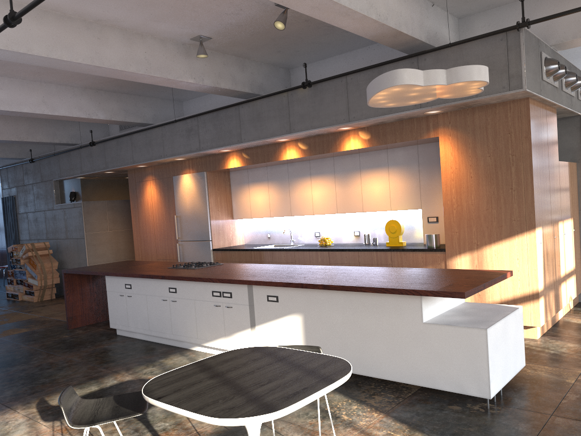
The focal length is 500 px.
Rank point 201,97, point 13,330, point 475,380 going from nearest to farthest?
point 475,380 → point 13,330 → point 201,97

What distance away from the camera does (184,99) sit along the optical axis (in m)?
9.96

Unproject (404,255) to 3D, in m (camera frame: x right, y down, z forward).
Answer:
(1.22, 0.35, 6.65)

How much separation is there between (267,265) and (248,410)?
4.61m

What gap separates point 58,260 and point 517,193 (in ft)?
34.4

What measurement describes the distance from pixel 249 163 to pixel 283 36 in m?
2.30

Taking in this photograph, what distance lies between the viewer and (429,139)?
256 inches

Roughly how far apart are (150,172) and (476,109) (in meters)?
6.68

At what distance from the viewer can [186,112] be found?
10.1m

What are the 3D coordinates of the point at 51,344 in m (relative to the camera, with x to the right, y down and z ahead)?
(-3.70, 1.64, 7.14)

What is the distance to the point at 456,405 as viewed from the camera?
13.4 ft

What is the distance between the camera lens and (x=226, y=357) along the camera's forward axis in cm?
262

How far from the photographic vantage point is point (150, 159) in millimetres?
9225

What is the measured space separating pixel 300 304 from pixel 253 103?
3.65 meters

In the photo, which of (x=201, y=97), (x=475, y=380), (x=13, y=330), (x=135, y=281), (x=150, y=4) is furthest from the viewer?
(x=201, y=97)

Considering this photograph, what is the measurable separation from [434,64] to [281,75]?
3.20m

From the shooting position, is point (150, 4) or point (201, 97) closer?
point (150, 4)

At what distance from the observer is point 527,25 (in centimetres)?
489

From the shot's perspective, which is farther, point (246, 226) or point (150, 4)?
point (246, 226)

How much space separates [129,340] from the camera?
7043 millimetres

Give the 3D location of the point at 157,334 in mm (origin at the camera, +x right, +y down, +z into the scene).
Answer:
(-2055, 1406, 6689)

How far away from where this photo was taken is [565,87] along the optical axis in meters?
6.33
